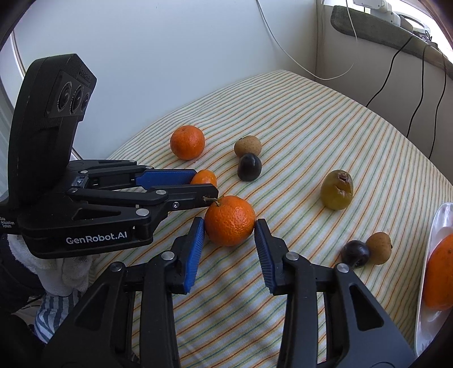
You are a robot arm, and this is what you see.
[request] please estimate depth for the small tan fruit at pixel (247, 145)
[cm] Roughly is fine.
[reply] About 17 centimeters from the camera.
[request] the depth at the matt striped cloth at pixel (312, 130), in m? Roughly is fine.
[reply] The matt striped cloth at pixel (312, 130) sits about 0.20 meters away.
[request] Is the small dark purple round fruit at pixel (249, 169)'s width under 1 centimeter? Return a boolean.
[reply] false
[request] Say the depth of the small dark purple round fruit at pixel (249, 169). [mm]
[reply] The small dark purple round fruit at pixel (249, 169) sits about 157 millimeters away.
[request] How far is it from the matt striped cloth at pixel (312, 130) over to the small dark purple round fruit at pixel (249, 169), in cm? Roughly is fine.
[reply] approx 11 centimeters
